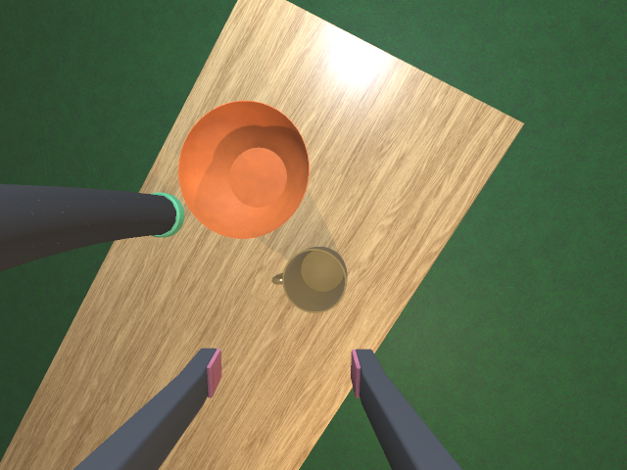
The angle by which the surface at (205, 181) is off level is 52 degrees.
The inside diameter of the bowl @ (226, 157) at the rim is 9 in.
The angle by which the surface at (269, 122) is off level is 55 degrees.
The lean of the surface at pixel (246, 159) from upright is 90 degrees.
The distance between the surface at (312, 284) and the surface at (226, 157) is 12 in.
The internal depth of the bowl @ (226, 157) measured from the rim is 3 in.
